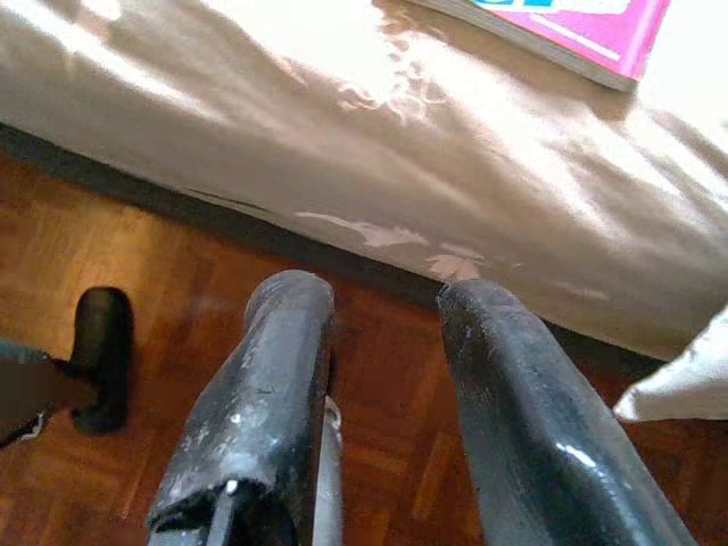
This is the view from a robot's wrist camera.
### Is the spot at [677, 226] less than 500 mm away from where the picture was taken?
Yep.

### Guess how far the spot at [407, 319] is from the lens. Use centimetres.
68.7 cm.

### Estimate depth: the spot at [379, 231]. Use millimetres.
329 mm.

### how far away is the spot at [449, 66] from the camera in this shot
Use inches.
9.3 in.

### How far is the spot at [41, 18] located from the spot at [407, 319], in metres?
0.546 m.

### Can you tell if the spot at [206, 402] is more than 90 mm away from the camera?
Nope.

